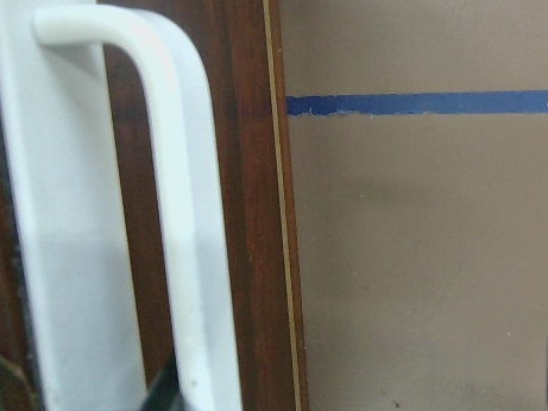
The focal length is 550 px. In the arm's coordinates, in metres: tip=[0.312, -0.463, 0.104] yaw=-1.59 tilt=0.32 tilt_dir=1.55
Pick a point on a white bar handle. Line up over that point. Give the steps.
White bar handle: at (162, 52)
Spot straight below the gripper: (432, 246)
Offset right in the picture ≈ -0.033 m
Offset up in the picture ≈ 0.083 m
Picture right, in the arm's axes = (cos(yaw), sin(yaw)) = (cos(-1.59), sin(-1.59)) = (-0.019, -1.000)
Picture up, in the arm's axes = (-sin(yaw), cos(yaw)) = (1.000, -0.019)
Move = offset right × picture right + offset up × picture up = -0.033 × (-0.019, -1.000) + 0.083 × (1.000, -0.019) = (0.084, 0.031) m
New position = tip + move = (0.312, -0.463) + (0.084, 0.031) = (0.396, -0.432) m
Length of the move = √(0.084² + 0.031²) = 0.090 m
Already lined up (within 0.02 m)? 0.090 ≥ 0.02, so no
